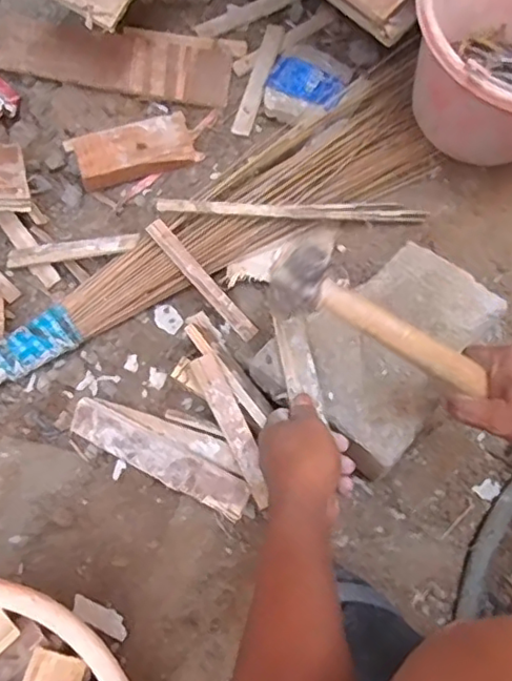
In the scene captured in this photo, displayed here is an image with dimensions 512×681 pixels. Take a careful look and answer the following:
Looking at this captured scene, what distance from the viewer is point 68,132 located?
2.585 ft

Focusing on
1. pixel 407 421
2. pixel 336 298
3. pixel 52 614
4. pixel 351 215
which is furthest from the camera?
pixel 351 215

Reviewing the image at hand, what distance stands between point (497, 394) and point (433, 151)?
421 millimetres

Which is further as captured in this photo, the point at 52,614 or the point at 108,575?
the point at 108,575

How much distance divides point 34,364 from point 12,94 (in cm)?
35.5

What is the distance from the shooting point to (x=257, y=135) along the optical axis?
813mm

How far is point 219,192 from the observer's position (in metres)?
0.790

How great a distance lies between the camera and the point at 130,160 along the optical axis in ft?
2.448

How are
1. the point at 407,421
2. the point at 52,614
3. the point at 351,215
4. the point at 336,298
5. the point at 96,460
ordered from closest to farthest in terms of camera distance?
the point at 52,614 < the point at 336,298 < the point at 407,421 < the point at 96,460 < the point at 351,215

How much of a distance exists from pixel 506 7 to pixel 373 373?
0.515 meters

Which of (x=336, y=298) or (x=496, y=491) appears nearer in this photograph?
(x=336, y=298)

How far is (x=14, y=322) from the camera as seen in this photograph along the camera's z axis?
719 millimetres

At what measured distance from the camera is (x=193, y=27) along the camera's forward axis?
850 mm

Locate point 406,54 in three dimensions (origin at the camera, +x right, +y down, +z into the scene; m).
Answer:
(0.198, -0.377, 0.833)

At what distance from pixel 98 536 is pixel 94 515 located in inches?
0.85

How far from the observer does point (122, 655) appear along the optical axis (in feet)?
1.963

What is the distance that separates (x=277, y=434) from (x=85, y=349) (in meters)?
0.297

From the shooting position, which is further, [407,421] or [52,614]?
[407,421]

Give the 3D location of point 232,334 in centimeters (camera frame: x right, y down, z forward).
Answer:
(-2.6, -0.6, 69.8)

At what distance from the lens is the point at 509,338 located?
0.754m

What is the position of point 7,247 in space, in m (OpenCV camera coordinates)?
(-0.301, -0.113, 0.755)

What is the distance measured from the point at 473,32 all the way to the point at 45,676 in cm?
84.3

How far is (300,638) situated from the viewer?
345 mm
